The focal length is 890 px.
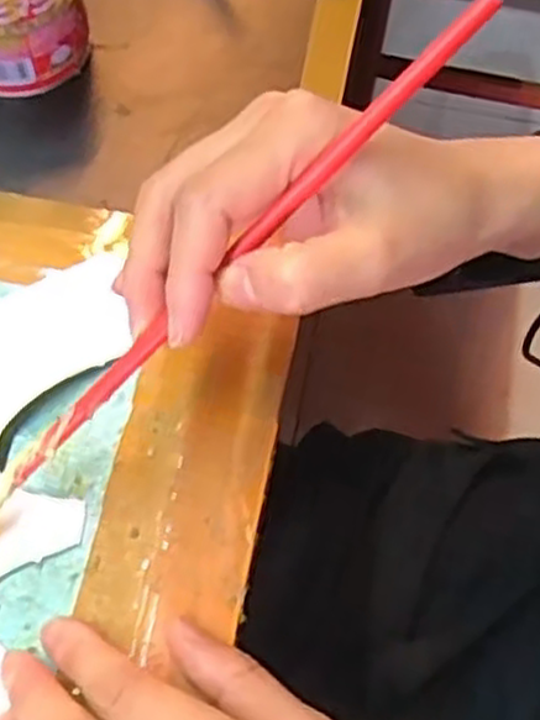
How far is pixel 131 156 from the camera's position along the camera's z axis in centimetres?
37.8

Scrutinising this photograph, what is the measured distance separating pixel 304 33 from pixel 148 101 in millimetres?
86

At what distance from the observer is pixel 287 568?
0.476 meters

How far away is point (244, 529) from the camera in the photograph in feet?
1.019

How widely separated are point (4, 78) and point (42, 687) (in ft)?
0.815

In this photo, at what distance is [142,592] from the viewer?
303mm

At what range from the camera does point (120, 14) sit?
41.1 centimetres

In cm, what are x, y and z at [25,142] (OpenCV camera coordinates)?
(-10.7, -9.5, 38.3)

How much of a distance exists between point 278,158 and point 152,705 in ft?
0.520

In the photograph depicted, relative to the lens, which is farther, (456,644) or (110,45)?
(456,644)

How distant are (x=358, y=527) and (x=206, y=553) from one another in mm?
199

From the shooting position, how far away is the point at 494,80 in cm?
123.1

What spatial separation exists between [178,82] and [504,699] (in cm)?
32.1

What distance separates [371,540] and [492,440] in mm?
171

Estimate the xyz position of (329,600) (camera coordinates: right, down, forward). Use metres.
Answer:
(0.030, 0.123, 0.467)

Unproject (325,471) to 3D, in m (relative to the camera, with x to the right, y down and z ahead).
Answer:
(0.032, 0.063, 0.518)

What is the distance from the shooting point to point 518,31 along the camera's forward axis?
5.017 ft

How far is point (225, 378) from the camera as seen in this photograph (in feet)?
1.084

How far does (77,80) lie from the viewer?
400 millimetres
